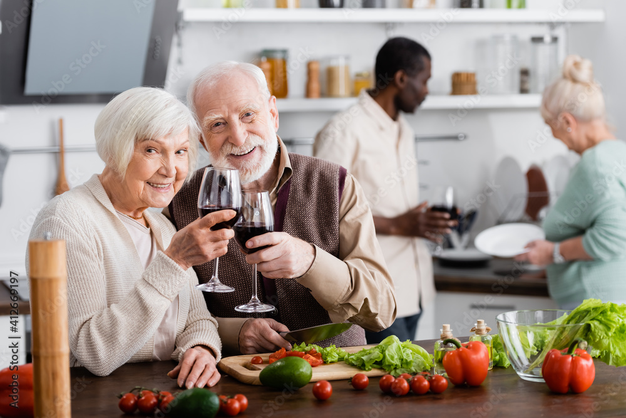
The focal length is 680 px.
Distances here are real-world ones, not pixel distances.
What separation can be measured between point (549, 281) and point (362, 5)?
160 centimetres

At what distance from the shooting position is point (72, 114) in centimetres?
314

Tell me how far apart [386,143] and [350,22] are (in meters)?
0.77

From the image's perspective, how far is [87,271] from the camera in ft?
4.68

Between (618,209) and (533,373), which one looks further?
(618,209)

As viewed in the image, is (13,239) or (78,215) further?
(13,239)

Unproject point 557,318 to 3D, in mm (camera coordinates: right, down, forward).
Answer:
(517, 231, 1438)

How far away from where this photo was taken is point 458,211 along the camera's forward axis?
2869 millimetres

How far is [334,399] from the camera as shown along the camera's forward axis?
124 centimetres

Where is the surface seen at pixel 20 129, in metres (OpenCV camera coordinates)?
(-1.33, -0.36, 3.09)

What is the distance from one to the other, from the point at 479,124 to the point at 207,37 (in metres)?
1.58

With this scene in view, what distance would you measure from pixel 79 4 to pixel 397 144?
1493 mm

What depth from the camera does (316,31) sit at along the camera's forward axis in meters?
3.50

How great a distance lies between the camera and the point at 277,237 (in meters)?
1.40

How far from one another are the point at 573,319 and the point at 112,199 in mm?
1047

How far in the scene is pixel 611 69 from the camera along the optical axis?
11.8ft

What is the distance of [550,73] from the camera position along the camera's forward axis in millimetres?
3727

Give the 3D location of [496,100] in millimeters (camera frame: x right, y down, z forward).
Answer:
(972, -575, 3615)

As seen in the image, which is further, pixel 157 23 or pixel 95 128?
pixel 157 23

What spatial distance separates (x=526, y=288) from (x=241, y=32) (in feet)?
6.07

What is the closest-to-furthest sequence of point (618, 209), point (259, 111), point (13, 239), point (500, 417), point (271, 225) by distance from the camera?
point (500, 417)
point (271, 225)
point (259, 111)
point (618, 209)
point (13, 239)

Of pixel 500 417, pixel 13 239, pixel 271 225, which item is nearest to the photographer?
pixel 500 417

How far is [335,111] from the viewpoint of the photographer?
346 centimetres
